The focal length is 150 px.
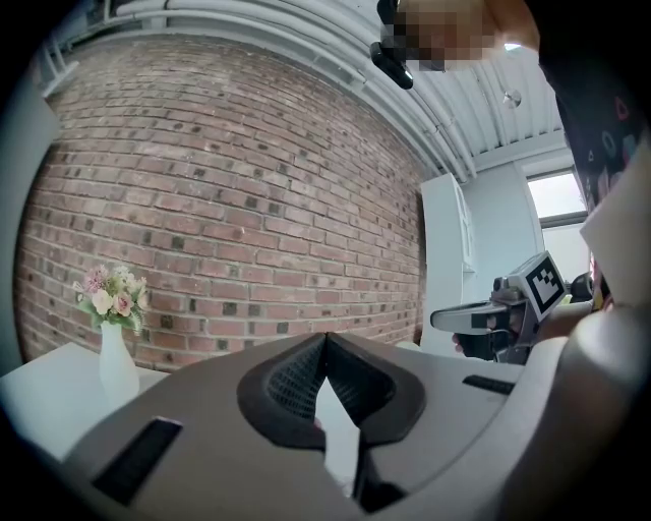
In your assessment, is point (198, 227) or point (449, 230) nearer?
point (198, 227)

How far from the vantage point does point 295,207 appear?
0.58m

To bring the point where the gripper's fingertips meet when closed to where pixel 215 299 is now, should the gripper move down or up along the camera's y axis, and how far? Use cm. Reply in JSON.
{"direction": "down", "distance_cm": 7.3}

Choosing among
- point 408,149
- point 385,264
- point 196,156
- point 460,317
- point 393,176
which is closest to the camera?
point 460,317

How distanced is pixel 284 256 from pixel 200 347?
0.41m

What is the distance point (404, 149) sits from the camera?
1229 mm

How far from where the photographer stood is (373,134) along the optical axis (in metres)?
0.96

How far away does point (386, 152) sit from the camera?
3.318 ft

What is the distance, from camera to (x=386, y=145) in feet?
3.38

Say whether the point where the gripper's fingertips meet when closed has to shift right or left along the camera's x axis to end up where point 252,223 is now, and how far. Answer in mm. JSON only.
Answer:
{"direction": "left", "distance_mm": 254}

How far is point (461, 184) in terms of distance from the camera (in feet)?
5.87

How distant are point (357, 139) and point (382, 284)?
916 mm

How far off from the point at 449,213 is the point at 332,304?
1057mm

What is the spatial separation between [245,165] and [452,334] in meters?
1.42

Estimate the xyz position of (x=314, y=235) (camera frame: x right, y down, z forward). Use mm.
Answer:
(-43, -94, 615)

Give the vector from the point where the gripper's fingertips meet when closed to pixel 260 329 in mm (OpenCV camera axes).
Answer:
(-227, 186, 365)

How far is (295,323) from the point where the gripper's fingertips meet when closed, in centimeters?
48.5

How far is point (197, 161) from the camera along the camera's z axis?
1.269 feet

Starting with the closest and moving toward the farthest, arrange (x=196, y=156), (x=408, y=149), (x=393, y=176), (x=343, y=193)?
(x=196, y=156) → (x=343, y=193) → (x=393, y=176) → (x=408, y=149)

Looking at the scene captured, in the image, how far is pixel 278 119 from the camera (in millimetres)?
554

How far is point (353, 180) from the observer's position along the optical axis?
30.24 inches

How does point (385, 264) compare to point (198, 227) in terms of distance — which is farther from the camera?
point (385, 264)

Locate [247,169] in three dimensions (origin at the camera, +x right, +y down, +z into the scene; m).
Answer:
(-0.284, -0.327, 0.483)

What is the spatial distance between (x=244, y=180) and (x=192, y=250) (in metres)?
0.29

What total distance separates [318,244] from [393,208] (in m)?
0.65

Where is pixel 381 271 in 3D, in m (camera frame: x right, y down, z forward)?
(0.317, 0.070, 0.832)

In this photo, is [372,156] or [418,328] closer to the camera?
[372,156]
